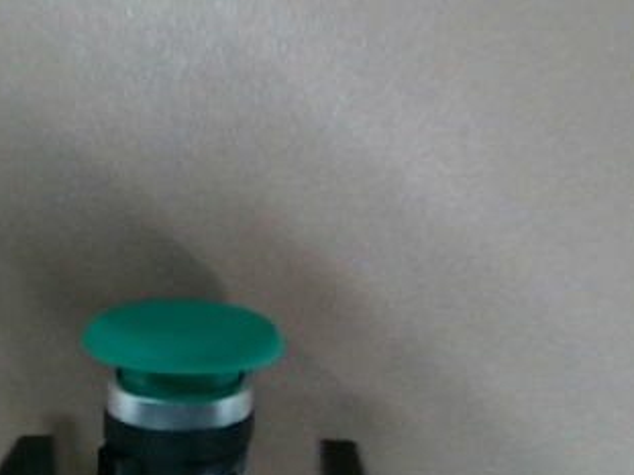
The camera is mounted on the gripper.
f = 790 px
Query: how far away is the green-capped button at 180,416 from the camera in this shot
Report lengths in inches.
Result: 5.9 in
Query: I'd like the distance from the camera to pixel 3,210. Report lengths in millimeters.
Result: 163 mm
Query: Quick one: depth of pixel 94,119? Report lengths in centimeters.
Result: 16.3 cm
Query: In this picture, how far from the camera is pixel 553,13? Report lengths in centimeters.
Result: 17.3 cm
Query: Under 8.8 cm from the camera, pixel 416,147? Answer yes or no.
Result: no
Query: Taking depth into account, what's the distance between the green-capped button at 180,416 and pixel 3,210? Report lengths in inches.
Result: 2.3 in
